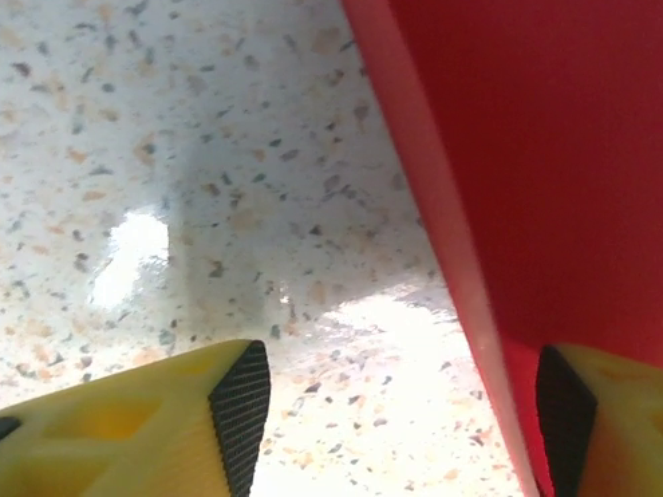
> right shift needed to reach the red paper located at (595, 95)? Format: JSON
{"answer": true}
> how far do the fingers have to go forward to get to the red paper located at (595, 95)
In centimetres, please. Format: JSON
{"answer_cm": 2.3}
